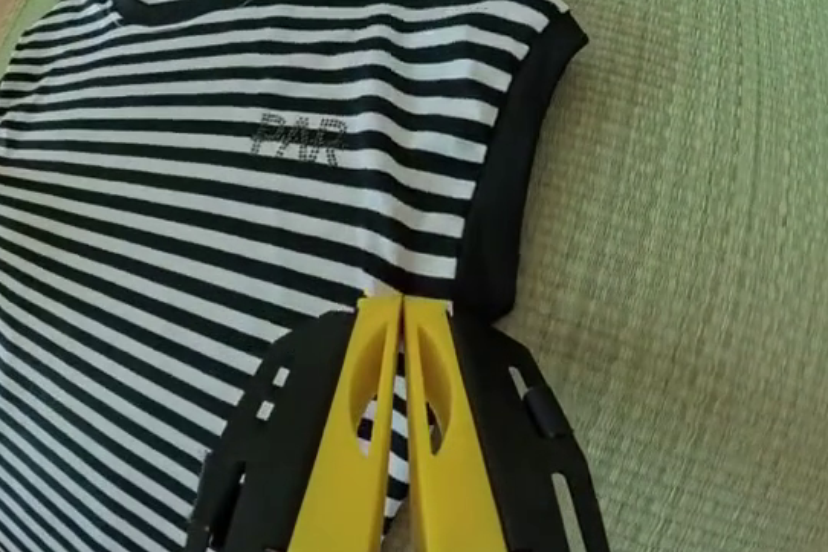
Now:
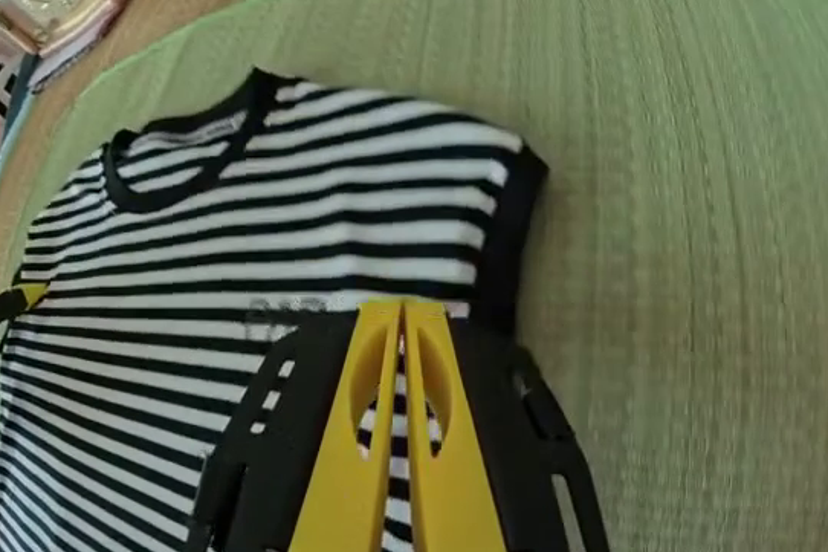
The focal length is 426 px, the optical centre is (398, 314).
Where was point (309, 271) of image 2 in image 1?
[331, 93]
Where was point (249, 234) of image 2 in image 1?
[270, 53]
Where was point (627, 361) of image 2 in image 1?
[637, 239]
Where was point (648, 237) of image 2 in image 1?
[677, 134]
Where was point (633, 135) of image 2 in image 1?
[680, 43]
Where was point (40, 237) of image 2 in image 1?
[28, 49]
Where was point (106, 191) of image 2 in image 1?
[111, 2]
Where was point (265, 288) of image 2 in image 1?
[279, 105]
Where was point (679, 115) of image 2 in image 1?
[726, 41]
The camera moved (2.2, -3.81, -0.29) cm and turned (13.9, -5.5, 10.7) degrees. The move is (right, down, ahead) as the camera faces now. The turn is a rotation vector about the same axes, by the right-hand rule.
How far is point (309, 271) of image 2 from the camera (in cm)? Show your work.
Same point in image 1: (331, 93)
Lens distortion: too large to triangulate
Depth ≈ 26.8 cm
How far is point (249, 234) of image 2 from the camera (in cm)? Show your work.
Same point in image 1: (270, 53)
Lens distortion: too large to triangulate
Depth ≈ 29.8 cm
